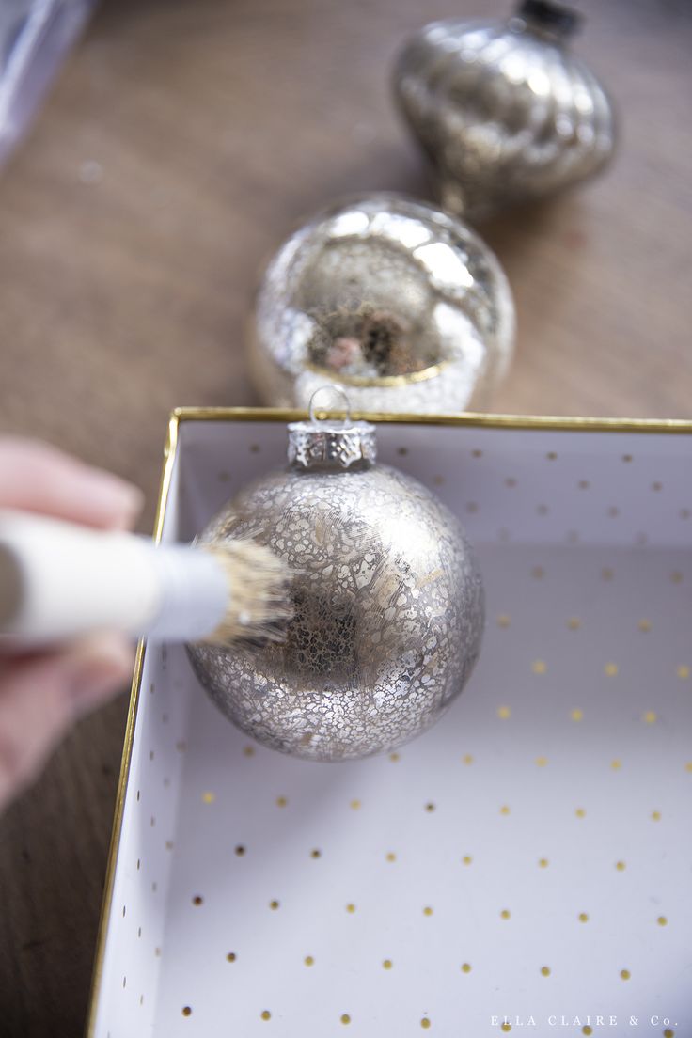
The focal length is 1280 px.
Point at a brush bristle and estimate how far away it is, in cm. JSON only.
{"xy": [252, 591], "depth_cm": 26.2}
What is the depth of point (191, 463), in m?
0.330
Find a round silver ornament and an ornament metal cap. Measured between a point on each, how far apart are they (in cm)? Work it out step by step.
Round silver ornament: pixel (350, 605), depth ≈ 27.6 cm
Ornament metal cap: pixel (331, 438), depth ≈ 29.5 cm
Difference in the image plane ≈ 3.7 cm
Depth difference = 29.5 − 27.6 = 1.9 cm
Straight-line distance = √(difference in the image plane² + depth difference²) = √(3.7² + 1.9²) = 4.2 cm
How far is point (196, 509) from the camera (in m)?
0.341
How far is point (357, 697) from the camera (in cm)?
27.7
